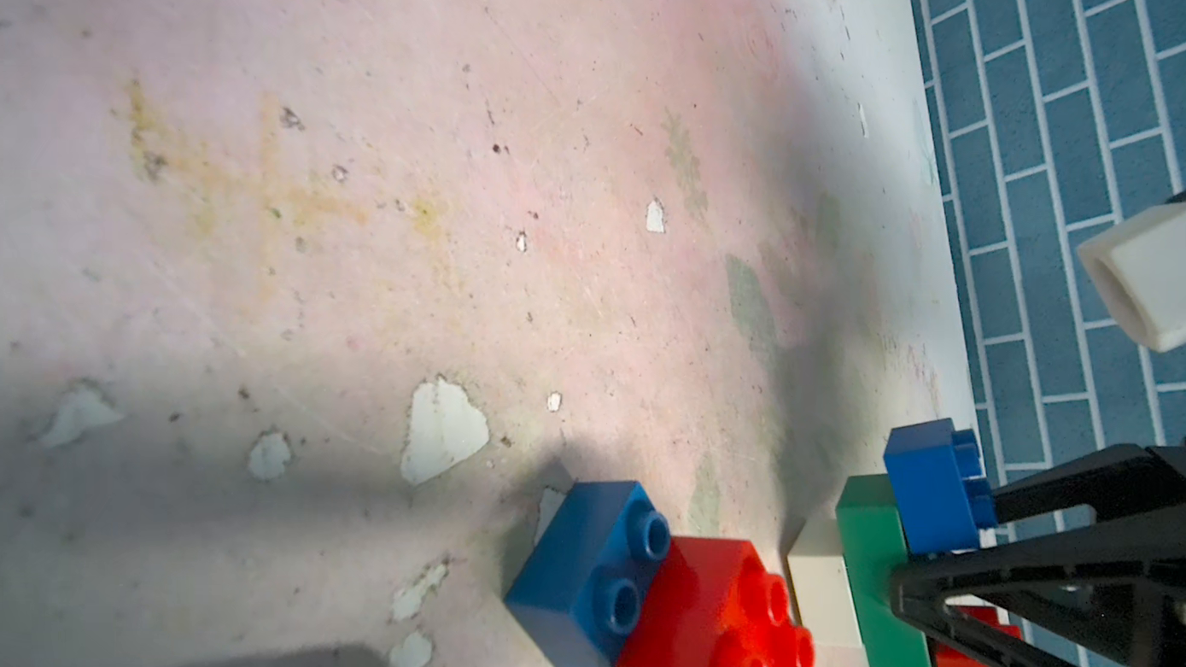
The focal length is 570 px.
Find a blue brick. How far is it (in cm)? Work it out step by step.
Position in the image: (579, 588)
Edges: (518, 574), (642, 598)
Size in pixels = √((642 − 518)² + (598 − 574)²) = 126 px
Physical size ≈ 2.5 cm
Distance from the camera = focal length × physical size ÷ size in pixels = 570 × 2.5 ÷ 126 = 11.3 cm
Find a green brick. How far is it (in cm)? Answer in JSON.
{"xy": [869, 517], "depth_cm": 19.2}
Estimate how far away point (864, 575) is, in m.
0.196
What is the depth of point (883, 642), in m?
0.197
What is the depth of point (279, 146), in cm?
9.4
